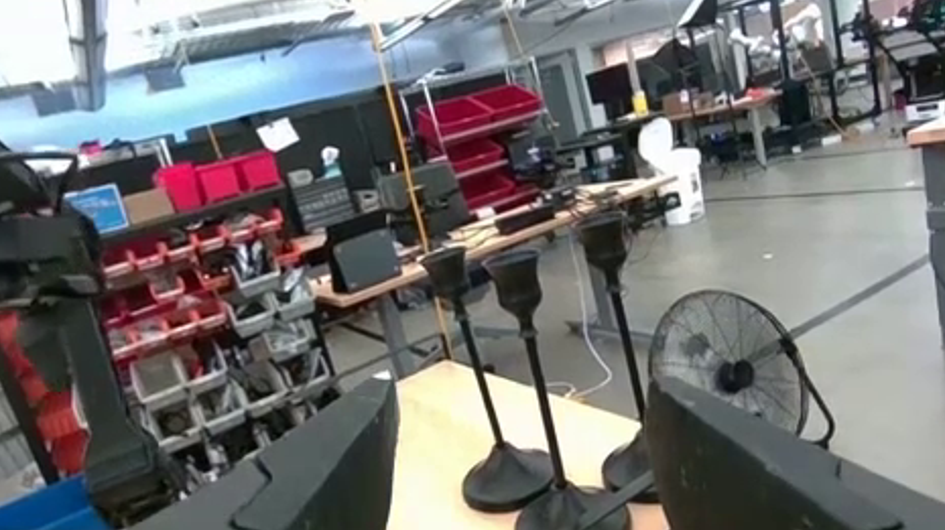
Operator: My fingers vs the candle stick holder seen at (553, 516): how far apart, left to right?
Robot: 5 centimeters to the right
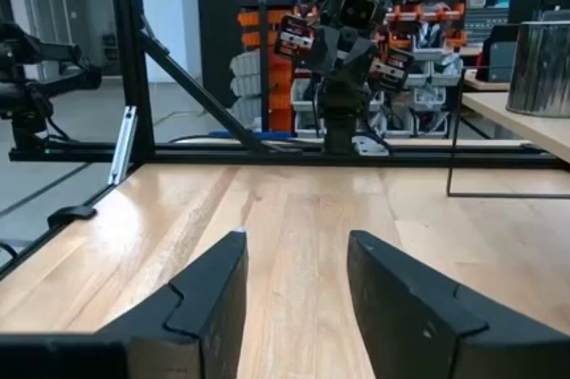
Operator: My fingers vs the cylindrical tin can seen at (561, 46): how far apart, left to right?
Robot: 27 centimeters to the right
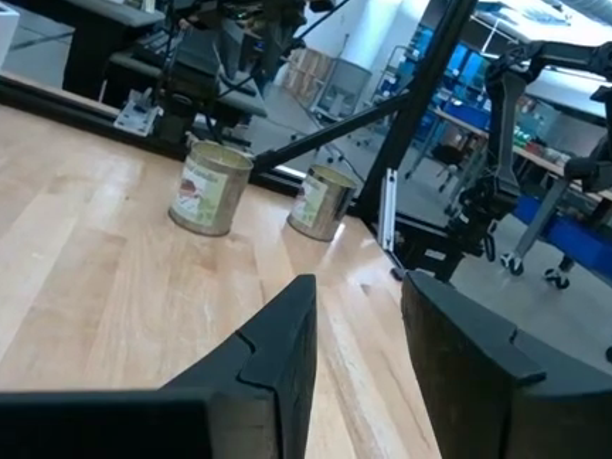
Operator: My fingers vs the printed label seen at (199, 199): how far apart, left to right?
Robot: 14 centimeters to the left
